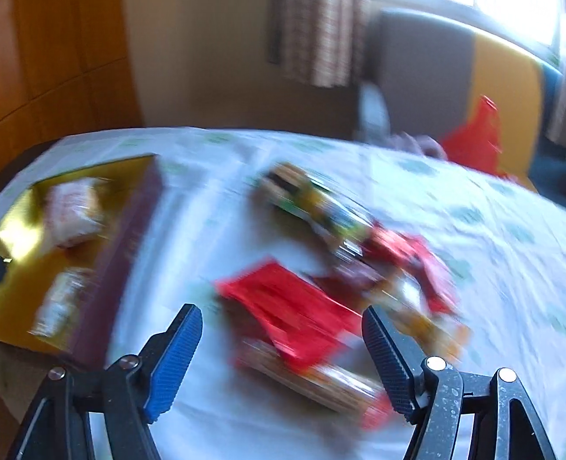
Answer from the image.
**Question:** As seen in the photo, which lies farther from the camera: pixel <344, 39> or pixel <256, 350>?
**Answer:** Comparing pixel <256, 350> and pixel <344, 39>, the more distant object is pixel <344, 39>.

**Question:** Where in the image do you see a red wrapper, and how far from the camera (in mm)?
**Answer:** <288, 307>, 192 mm

